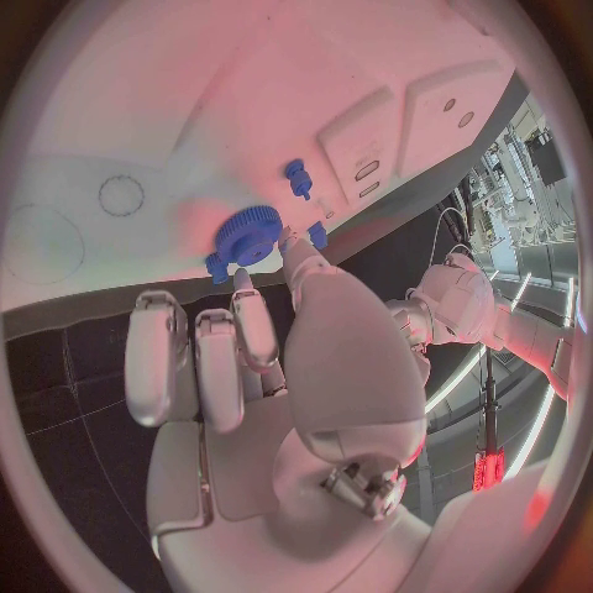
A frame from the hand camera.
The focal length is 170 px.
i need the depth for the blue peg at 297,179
about 4 inches
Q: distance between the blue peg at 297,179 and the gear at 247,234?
about 2 inches
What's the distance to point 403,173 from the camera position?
about 6 inches
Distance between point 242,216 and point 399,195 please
about 10 inches
